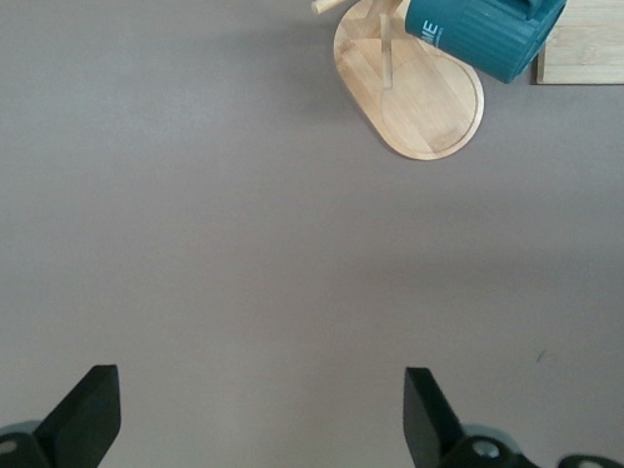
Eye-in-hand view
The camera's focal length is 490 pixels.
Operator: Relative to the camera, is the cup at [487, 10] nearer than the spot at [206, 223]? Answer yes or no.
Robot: Yes.
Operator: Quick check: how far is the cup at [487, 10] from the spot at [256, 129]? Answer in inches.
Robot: Approx. 13.0 inches.
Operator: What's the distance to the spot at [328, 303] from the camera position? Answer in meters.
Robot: Approx. 0.653 meters.
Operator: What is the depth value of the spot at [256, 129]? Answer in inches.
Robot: Approx. 24.0 inches.
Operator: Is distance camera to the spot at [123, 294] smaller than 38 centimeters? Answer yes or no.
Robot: No.
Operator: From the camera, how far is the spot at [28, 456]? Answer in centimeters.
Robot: Approx. 10.2 centimeters.
